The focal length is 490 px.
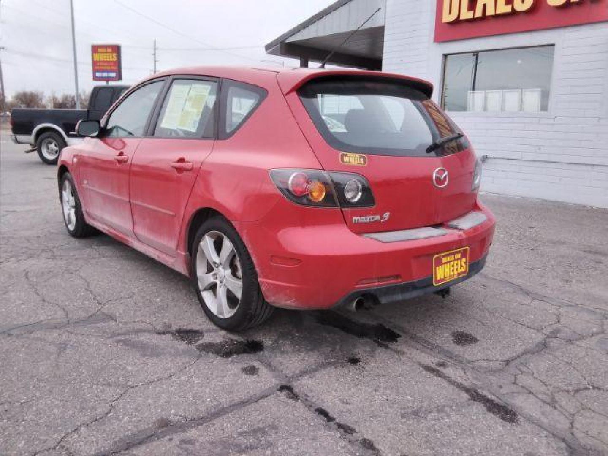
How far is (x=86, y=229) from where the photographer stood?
533 cm

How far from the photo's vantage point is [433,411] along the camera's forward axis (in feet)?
7.86

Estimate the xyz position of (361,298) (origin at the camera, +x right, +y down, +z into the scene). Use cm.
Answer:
(32, 39, 270)

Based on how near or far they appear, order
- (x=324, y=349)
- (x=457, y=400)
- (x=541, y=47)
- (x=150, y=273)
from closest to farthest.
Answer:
(x=457, y=400), (x=324, y=349), (x=150, y=273), (x=541, y=47)

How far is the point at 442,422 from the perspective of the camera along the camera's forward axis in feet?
7.57

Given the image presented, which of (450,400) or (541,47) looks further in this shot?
(541,47)

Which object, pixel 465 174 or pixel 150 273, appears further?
pixel 150 273

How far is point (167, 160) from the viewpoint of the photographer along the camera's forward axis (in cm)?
343

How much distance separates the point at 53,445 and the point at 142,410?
395mm

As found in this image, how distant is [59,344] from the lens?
3012 mm

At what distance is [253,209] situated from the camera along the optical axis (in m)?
2.73

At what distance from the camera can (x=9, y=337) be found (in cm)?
309

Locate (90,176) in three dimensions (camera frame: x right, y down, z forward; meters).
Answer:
(-2.05, -0.49, 4.70)

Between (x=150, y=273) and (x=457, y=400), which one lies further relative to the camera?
(x=150, y=273)

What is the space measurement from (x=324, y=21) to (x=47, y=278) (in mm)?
9854

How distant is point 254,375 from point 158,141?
193 cm

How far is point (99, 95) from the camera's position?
12.1 m

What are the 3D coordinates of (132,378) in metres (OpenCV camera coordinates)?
(-0.92, 0.81, 2.63)

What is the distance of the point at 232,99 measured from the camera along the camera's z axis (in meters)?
3.17

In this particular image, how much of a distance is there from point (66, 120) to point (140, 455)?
1331 centimetres

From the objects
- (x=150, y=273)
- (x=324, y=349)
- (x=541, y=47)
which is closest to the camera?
(x=324, y=349)

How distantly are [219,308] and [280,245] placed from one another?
82 cm

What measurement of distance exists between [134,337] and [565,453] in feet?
8.01
